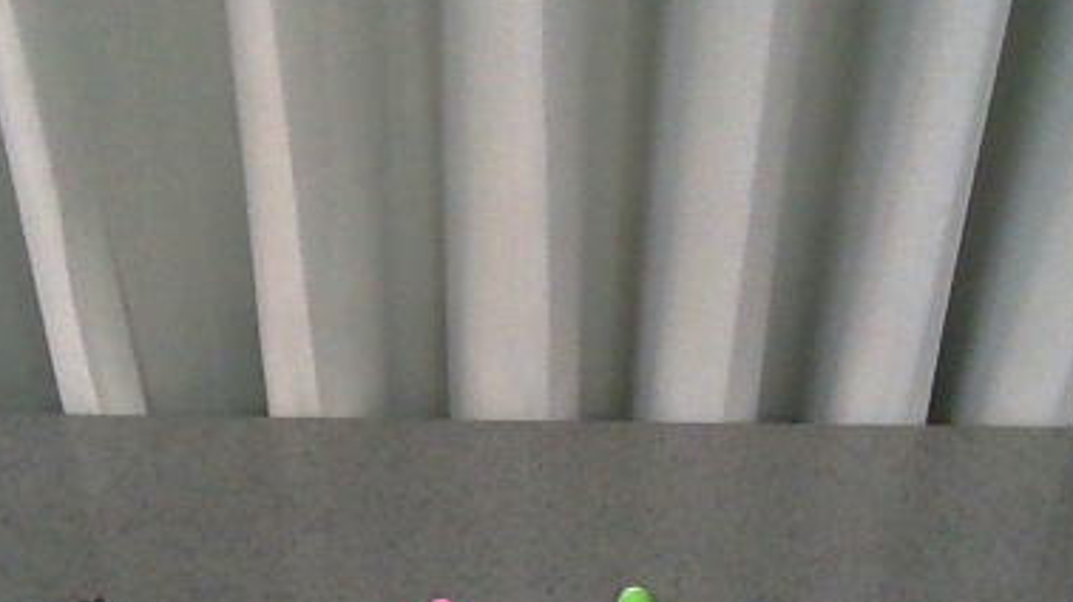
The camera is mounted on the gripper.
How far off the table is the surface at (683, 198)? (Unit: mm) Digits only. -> 136
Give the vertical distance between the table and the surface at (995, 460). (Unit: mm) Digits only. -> 0
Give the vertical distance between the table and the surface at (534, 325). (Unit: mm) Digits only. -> 64
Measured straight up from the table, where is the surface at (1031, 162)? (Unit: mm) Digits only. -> 155
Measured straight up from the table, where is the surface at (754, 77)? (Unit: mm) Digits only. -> 203
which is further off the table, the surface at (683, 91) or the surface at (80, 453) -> surface at (683, 91)
